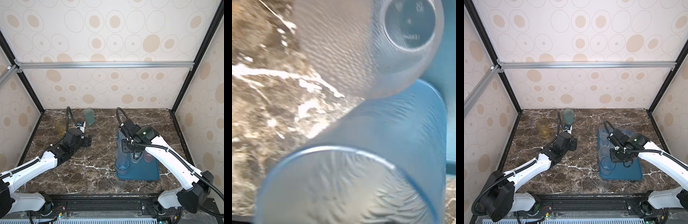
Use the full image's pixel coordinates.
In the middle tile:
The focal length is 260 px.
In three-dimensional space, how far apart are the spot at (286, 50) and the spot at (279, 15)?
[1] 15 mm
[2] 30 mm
[2] 30 mm
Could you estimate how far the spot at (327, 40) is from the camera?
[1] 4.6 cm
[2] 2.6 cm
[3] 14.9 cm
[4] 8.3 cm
[3] 14.9 cm
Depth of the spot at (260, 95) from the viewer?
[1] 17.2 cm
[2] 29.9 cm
[2] 29.9 cm
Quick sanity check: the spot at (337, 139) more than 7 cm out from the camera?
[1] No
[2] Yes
[2] Yes
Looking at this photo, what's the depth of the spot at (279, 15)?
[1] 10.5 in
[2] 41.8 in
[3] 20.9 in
[1] 10.5 in
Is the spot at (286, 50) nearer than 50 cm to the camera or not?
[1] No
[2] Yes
[2] Yes
